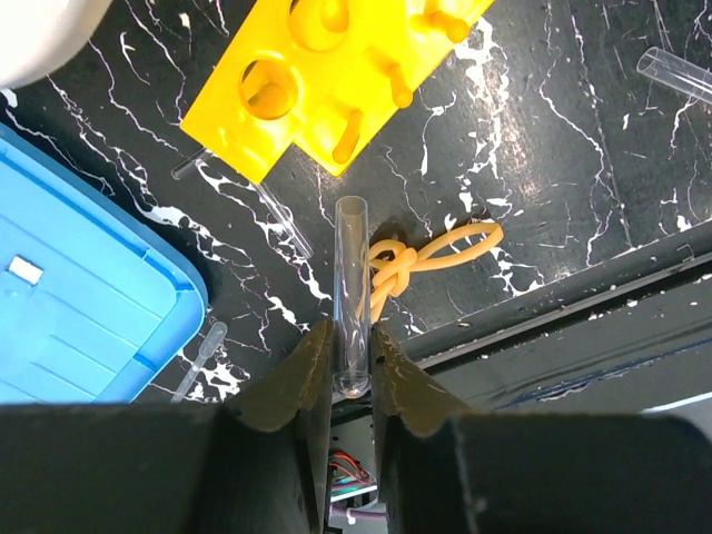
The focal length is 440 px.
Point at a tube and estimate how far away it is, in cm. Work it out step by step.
Pixel: (352, 284)
Edges: (334, 297), (369, 297)
Apparent size = 369 - 334 = 35 px
True size ≈ 1.2 cm
Distance from the camera = focal length × true size / apparent size = 440 × 1.2 / 35 = 15.1 cm
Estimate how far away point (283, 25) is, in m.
0.15
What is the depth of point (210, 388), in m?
0.39
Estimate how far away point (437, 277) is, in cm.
31.2
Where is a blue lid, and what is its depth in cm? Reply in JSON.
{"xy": [102, 300], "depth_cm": 32.6}
